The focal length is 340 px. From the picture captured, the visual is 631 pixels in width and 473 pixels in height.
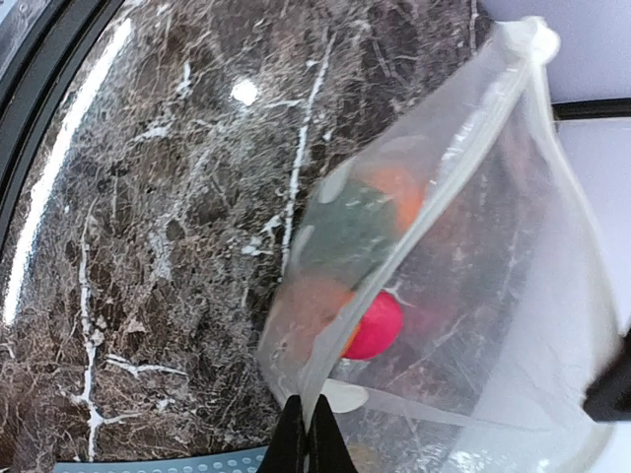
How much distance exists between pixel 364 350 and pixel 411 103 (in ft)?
0.870

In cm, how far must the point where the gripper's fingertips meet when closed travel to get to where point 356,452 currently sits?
38.2

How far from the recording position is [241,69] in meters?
0.256

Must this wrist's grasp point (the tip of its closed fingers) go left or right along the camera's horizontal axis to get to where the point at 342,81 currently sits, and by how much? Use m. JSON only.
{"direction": "right", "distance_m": 0.035}

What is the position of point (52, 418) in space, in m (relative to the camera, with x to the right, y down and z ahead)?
(-0.224, 0.160, 0.210)

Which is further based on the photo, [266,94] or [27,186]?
[266,94]

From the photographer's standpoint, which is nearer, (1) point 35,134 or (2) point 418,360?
(1) point 35,134

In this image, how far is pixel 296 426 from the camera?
0.241 ft

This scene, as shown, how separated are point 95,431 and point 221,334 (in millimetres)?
157

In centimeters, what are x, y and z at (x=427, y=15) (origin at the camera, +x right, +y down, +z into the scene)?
(15.4, -28.3, 34.8)

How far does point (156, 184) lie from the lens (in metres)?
0.239

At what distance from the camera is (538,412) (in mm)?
440

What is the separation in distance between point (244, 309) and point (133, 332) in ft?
0.320

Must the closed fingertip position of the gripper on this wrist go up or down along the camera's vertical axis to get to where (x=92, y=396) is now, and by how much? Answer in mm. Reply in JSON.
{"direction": "down", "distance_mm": 85}

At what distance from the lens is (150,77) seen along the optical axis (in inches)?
8.79

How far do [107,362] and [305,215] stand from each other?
0.215 m

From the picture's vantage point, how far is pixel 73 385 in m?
0.219

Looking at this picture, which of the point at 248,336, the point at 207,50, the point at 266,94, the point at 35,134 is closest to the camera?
the point at 35,134

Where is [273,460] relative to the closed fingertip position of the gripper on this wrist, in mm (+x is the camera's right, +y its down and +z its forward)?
(-7, -4, -33)

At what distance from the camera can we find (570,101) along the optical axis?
54.0 cm

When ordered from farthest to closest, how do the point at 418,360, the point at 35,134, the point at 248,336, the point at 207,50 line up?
the point at 418,360
the point at 248,336
the point at 207,50
the point at 35,134

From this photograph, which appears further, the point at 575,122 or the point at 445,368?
the point at 575,122

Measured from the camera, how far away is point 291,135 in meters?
0.286

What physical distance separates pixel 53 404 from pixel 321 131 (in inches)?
13.67

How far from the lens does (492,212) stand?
461 mm

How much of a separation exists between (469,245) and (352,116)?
266 mm

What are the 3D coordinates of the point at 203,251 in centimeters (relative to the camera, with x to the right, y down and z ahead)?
(-8.3, 1.2, 26.4)
